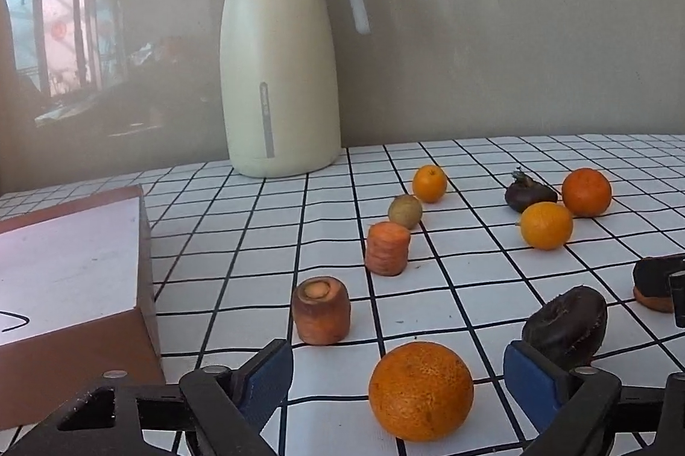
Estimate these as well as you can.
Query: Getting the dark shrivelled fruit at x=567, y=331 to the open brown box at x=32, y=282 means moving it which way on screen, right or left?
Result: Left.
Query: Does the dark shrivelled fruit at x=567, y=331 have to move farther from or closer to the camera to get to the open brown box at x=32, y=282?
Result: Farther.
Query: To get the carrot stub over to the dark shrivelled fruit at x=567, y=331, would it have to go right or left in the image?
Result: Right.
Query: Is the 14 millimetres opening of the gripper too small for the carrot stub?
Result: Yes.
